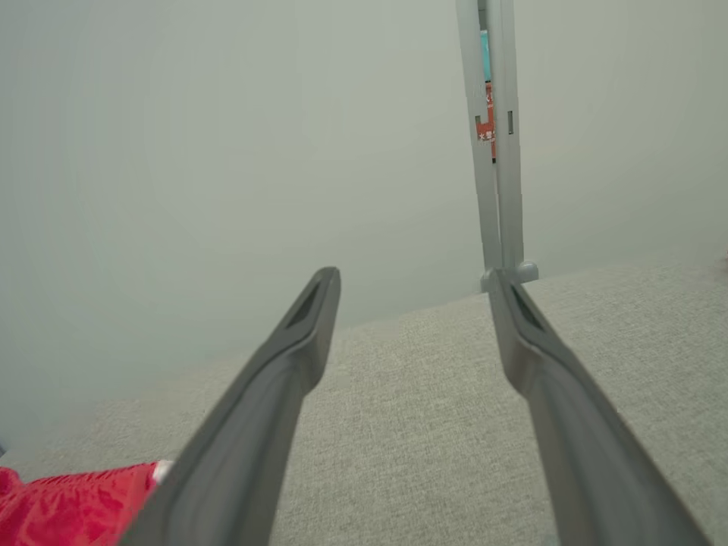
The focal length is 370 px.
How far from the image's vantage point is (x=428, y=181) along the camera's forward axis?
57.6cm

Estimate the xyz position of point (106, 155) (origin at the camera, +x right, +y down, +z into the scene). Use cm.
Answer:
(-35.6, -16.3, 53.2)

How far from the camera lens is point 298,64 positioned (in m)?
0.50

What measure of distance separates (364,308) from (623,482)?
23.98 inches

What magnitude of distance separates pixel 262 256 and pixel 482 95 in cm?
42.1

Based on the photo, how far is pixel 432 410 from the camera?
0.23 meters

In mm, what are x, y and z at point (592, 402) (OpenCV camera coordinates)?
(41, 24, 64)

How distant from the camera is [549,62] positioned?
0.52 m

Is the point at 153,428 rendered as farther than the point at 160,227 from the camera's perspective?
No

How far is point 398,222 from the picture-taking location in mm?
599

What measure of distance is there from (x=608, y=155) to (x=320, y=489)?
65.5 cm

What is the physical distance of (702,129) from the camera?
0.57m

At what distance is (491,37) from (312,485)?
0.58 meters

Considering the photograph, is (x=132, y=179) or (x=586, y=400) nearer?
(x=586, y=400)

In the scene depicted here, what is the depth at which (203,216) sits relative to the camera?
0.57 meters

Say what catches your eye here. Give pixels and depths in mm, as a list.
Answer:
- pale wall [140, 152]: 534 mm

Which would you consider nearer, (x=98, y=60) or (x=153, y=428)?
(x=153, y=428)

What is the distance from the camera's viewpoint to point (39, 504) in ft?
0.58
